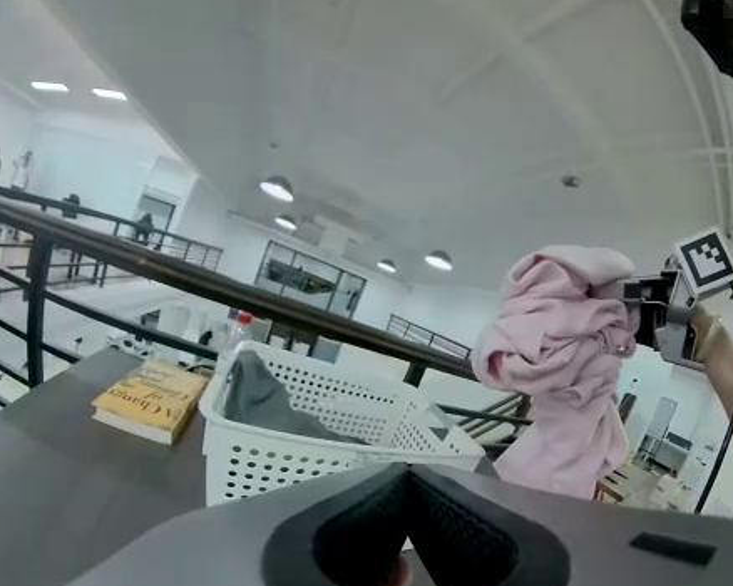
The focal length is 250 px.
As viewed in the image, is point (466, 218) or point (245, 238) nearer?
point (466, 218)

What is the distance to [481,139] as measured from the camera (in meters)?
2.94

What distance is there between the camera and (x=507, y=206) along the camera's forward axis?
376.4 cm

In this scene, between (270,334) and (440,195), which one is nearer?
(440,195)

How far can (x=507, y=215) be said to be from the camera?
3.92 metres

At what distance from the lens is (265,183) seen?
3.71 m

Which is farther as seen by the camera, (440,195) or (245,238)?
(245,238)

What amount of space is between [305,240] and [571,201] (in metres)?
5.87

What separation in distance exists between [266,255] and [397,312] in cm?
382.0

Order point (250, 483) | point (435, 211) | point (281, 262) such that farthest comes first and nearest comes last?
point (281, 262) → point (435, 211) → point (250, 483)

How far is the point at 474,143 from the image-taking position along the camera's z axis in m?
3.04

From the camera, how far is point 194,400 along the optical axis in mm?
476

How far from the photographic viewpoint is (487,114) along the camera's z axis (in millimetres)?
2555

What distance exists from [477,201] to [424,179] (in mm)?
977

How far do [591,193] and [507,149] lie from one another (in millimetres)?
1262

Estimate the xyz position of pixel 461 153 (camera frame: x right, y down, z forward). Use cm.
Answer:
(126.4, -202.9, 330.9)

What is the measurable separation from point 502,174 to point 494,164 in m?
0.20

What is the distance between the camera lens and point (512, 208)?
3.72 m

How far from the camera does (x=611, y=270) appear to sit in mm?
241

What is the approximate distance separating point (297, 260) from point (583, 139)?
6291 mm

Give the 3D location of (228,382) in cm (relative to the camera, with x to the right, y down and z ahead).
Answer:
(-17.7, 10.6, 29.2)

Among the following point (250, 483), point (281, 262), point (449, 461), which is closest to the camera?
point (250, 483)

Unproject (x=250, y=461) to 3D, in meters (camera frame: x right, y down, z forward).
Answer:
(-0.114, 0.150, 0.196)
